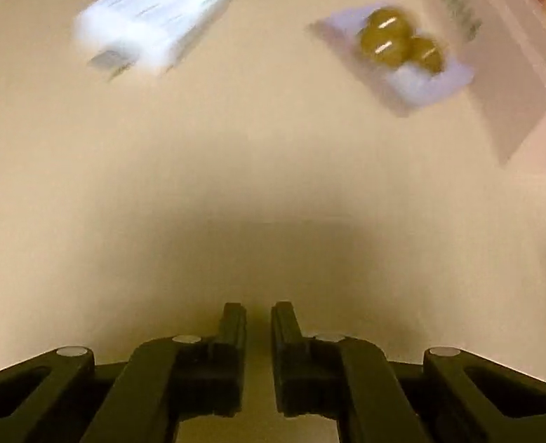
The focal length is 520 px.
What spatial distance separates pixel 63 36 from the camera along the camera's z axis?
0.225 m

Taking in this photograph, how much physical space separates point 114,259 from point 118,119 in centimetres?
6.4

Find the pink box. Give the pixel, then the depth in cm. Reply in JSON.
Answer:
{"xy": [519, 76], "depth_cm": 24.2}

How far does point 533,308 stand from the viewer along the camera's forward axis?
0.703 ft

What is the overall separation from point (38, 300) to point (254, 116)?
0.120m

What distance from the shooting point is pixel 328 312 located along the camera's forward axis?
0.617 ft

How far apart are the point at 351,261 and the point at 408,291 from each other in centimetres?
2.6

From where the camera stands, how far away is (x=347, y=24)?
0.284 metres

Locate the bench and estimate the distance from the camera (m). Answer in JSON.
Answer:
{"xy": [42, 181], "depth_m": 0.184}

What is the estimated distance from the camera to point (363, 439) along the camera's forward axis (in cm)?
7.1

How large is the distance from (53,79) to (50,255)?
0.086 metres

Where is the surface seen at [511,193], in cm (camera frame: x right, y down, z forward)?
(12.0, -1.3, 24.8)

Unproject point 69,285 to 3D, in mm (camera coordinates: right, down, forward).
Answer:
(-67, 22, 167)

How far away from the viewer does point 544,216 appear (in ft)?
0.812

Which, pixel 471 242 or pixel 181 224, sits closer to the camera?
pixel 181 224

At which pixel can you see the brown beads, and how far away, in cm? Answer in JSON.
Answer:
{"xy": [396, 44], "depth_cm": 26.4}

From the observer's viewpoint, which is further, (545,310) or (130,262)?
(545,310)

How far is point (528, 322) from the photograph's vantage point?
209 mm

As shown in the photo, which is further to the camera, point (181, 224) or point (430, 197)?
point (430, 197)

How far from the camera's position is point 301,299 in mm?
188
